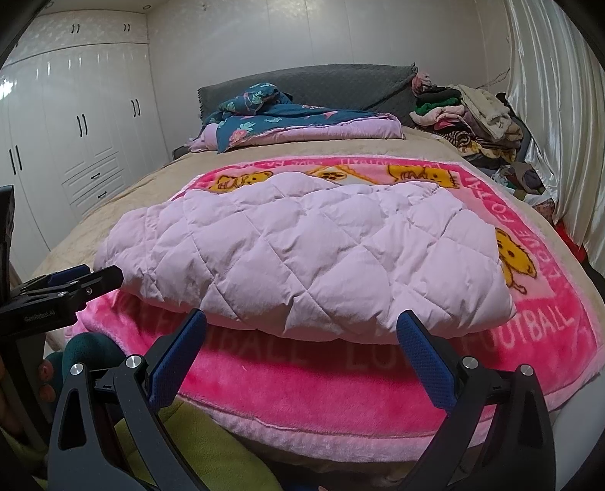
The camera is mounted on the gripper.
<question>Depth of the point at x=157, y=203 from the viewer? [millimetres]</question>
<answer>about 742 millimetres</answer>
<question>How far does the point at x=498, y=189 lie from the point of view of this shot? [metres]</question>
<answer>about 0.520 metres</answer>
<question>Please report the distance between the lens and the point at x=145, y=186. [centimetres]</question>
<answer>about 103.9 centimetres</answer>
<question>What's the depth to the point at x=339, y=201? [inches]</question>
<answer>about 11.2 inches</answer>
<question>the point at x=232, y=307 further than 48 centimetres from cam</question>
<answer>no</answer>
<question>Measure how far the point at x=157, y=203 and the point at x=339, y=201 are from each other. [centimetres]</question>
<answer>about 74.5 centimetres</answer>
